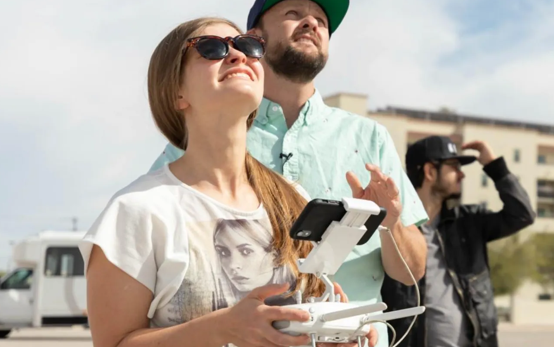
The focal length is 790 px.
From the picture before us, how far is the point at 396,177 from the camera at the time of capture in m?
3.14

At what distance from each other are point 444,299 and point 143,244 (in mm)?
3696

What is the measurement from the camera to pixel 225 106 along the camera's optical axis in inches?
86.8

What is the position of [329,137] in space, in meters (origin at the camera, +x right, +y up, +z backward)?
(0.21, 0.14, -3.18)

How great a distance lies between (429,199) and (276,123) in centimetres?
282

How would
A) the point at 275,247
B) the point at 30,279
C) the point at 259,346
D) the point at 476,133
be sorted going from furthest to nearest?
1. the point at 476,133
2. the point at 30,279
3. the point at 275,247
4. the point at 259,346

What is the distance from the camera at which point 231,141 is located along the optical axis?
2.30 meters

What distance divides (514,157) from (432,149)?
75513 millimetres

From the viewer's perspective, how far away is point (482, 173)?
77.4m

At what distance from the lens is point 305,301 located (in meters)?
2.16

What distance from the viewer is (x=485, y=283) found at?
552cm

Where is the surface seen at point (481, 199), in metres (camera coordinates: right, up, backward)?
(20.07, -2.57, -77.28)

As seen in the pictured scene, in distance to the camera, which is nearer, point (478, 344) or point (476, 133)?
point (478, 344)

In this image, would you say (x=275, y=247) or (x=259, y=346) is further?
(x=275, y=247)

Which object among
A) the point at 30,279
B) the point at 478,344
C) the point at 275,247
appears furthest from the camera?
the point at 30,279

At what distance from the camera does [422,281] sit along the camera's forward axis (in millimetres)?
5233

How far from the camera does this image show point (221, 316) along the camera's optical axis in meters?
1.81

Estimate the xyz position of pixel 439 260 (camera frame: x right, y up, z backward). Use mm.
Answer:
(1126, -598, -5464)

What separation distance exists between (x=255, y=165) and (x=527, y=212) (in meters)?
4.19

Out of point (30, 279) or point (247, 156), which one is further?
point (30, 279)

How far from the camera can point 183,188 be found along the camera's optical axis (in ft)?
7.13

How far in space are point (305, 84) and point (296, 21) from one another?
26 cm

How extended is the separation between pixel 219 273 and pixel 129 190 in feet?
1.07
